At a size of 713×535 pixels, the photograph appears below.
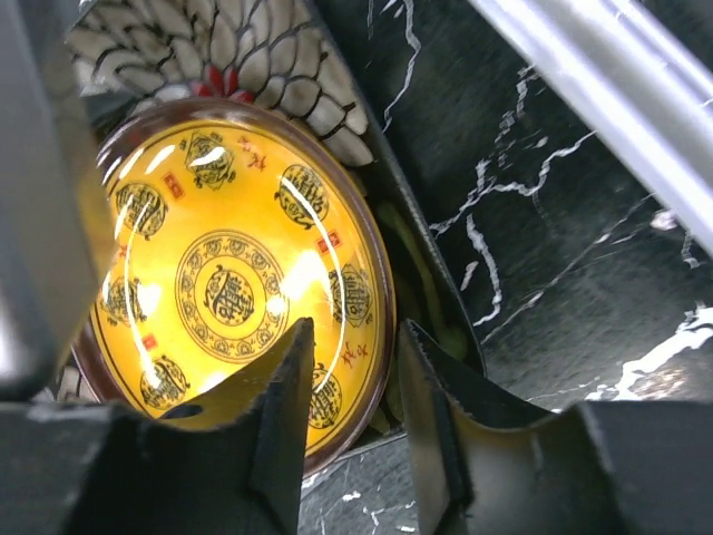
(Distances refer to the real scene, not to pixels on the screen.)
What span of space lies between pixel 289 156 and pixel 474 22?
3.05 inches

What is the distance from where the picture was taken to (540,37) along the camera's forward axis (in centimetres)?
14.1

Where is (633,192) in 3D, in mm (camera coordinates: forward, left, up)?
(141, -89, 26)

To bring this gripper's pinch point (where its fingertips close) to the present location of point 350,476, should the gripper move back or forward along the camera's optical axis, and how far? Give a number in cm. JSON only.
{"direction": "forward", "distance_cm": 4.4}

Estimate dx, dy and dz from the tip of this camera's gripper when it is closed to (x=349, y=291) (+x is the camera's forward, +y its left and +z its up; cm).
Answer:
(0.9, 0.2, 1.2)

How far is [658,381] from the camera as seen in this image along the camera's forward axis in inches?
5.85

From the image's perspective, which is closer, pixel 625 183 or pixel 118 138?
pixel 625 183

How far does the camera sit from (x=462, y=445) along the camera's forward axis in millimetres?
53

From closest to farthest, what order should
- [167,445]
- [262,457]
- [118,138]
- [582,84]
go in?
[167,445]
[262,457]
[582,84]
[118,138]

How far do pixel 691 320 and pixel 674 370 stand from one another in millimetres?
18

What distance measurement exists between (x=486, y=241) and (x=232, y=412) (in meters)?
0.114

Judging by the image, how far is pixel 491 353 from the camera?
0.540 feet

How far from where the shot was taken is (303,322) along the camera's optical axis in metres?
0.138

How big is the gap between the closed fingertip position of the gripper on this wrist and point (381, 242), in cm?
3.2

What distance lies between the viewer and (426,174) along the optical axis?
0.160 metres

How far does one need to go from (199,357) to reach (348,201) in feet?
0.298

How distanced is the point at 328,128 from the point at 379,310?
68 mm

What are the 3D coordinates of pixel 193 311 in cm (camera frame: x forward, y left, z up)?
(17.8, 6.9, -1.6)

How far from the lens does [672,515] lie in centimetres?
2.9

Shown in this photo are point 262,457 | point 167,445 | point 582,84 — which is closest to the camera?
point 167,445

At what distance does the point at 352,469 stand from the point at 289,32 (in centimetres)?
17.9

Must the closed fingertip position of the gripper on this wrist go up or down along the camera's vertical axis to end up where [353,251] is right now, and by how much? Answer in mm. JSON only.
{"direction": "up", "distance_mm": 27}

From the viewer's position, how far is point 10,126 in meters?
0.036

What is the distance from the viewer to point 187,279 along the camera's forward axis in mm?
176

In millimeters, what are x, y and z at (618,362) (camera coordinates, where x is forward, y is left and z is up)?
(152, -90, -32)

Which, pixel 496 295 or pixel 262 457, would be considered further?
pixel 496 295

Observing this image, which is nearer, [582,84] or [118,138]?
[582,84]
